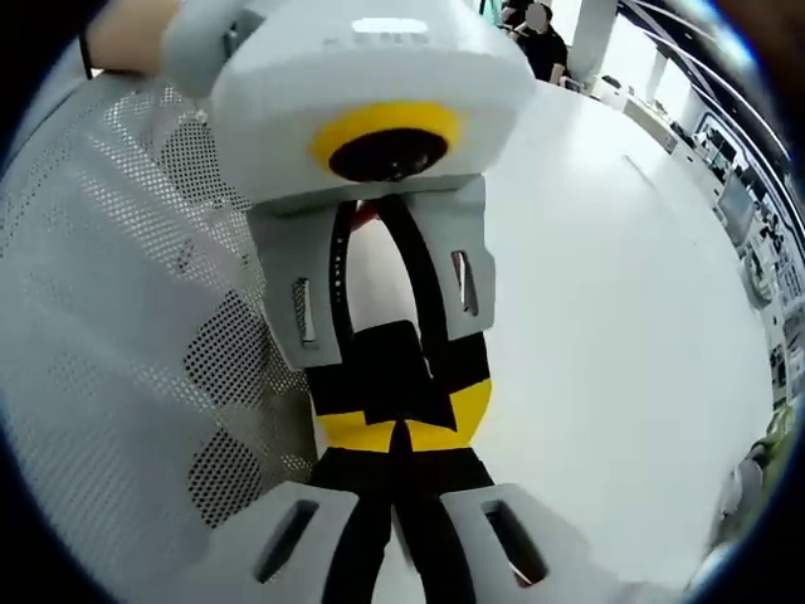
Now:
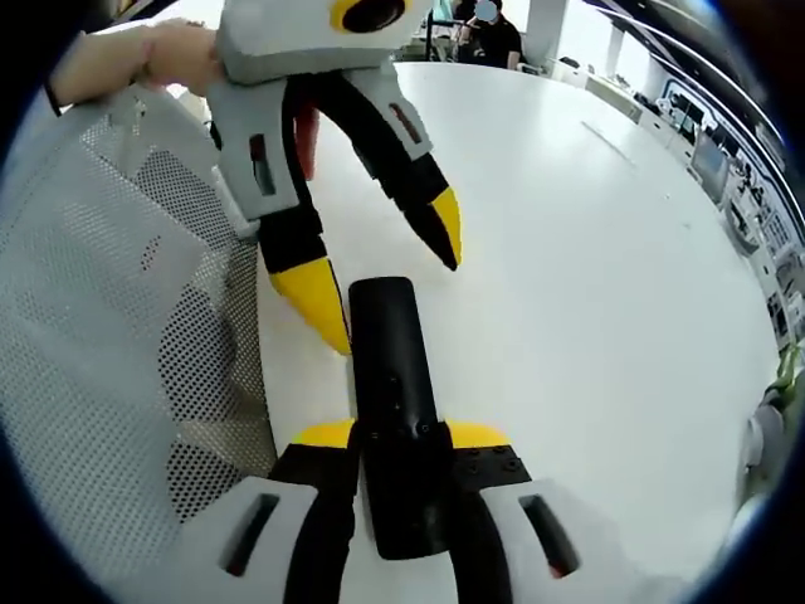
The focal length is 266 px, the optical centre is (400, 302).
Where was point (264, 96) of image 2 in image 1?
moved
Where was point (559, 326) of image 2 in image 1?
[581, 371]
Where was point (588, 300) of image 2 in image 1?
[610, 347]
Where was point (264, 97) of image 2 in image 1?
moved
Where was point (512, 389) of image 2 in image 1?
[534, 425]
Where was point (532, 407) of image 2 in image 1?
[548, 442]
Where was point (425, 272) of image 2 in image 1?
hidden
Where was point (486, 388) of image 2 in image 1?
[512, 421]
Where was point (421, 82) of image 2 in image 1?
hidden
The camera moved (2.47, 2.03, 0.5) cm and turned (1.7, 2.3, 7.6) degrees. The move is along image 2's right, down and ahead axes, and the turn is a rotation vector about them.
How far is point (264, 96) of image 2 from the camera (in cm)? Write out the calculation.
Same point in image 1: it moved, so can't triangulate
Depth ≈ 6.7 cm
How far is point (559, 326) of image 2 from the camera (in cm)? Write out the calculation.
Same point in image 1: (581, 371)
Lens distortion: too large to triangulate
Depth ≈ 15.1 cm
